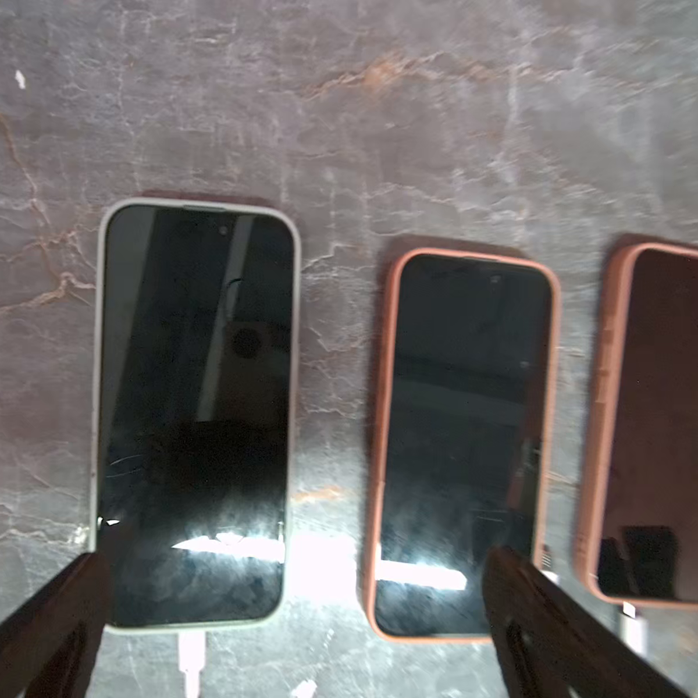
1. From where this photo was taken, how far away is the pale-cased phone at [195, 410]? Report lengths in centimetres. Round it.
15
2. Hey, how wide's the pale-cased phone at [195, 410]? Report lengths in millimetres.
72
